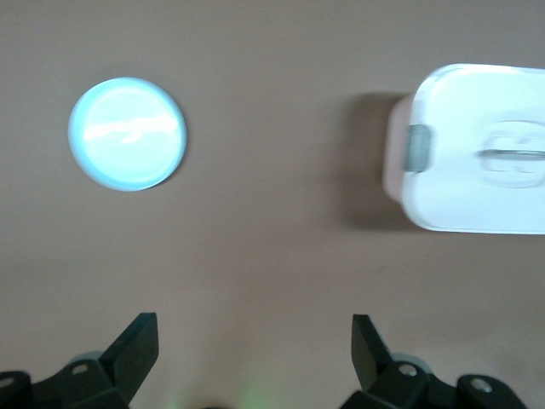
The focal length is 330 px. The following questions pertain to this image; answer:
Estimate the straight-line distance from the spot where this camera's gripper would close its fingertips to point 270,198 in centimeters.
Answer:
45.6

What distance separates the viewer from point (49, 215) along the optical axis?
1.915 ft

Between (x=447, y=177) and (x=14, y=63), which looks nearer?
(x=447, y=177)

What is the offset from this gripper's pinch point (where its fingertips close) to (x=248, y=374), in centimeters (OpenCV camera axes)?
(-4.6, 28.2, 51.5)

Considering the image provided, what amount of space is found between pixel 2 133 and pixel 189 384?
57.7 centimetres

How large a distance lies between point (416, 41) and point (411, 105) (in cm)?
20.5

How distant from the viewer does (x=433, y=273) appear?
672 millimetres

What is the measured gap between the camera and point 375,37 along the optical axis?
1.882ft

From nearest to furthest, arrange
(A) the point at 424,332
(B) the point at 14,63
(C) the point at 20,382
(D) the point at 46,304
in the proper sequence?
1. (C) the point at 20,382
2. (B) the point at 14,63
3. (D) the point at 46,304
4. (A) the point at 424,332

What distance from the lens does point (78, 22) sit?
0.530 metres

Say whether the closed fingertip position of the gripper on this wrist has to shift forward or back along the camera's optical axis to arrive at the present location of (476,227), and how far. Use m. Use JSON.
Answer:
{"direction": "forward", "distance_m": 0.329}

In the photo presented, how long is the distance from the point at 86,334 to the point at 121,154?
356 mm

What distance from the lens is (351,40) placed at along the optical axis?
22.48 inches

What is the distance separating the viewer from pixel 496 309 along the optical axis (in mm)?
703

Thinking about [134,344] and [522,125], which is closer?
[134,344]

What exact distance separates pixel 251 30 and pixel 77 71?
299 millimetres

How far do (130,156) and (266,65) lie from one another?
28.4cm

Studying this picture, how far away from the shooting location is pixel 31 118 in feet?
1.807

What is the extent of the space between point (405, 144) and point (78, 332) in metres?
0.672

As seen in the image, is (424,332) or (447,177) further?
(424,332)

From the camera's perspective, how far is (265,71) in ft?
1.866

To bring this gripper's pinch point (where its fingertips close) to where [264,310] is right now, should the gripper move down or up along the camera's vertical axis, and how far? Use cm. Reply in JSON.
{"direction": "down", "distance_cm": 14.1}

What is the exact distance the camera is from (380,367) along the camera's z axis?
11.4cm

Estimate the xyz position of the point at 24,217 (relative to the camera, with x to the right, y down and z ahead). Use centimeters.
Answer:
(-44.6, 1.7, 58.1)

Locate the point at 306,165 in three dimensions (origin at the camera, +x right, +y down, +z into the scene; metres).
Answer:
(0.057, -0.078, 0.607)

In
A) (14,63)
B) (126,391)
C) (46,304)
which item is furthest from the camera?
(46,304)

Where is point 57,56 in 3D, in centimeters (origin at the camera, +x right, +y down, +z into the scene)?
(-35.7, -24.9, 53.7)
